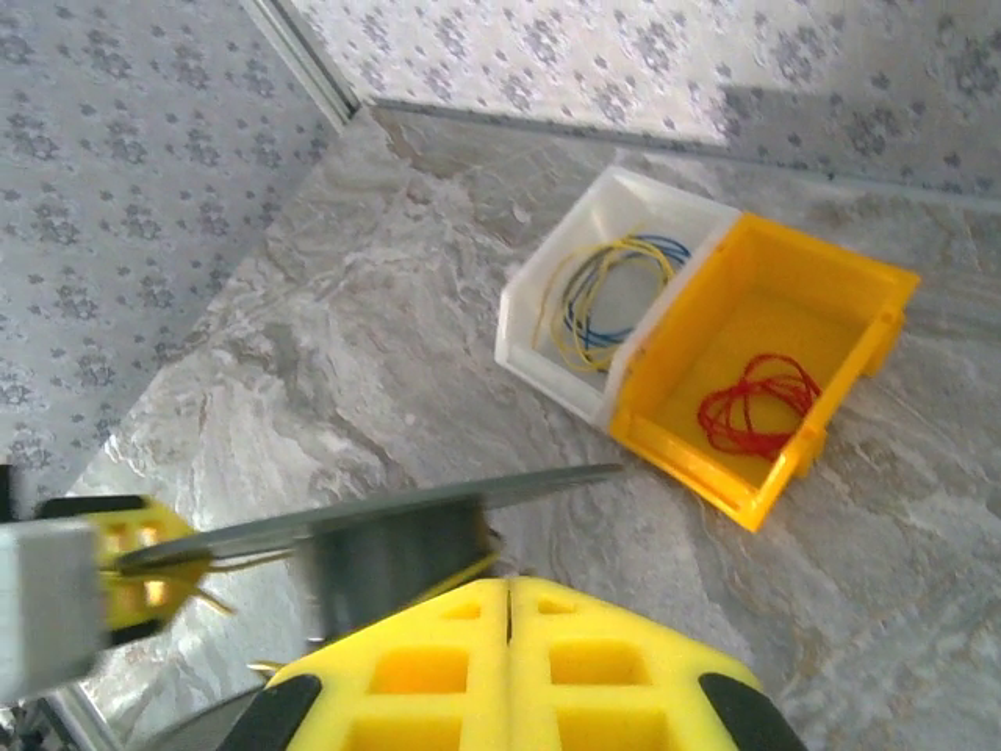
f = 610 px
In the robot's view, is the yellow bin near (779,290) narrower than 70 millimeters?
a) No b) Yes
a)
Someone wants to drag the white bin near (623,202) to the yellow bin near (779,290). Do they drag it right or left in the picture?
a) left b) right
b)
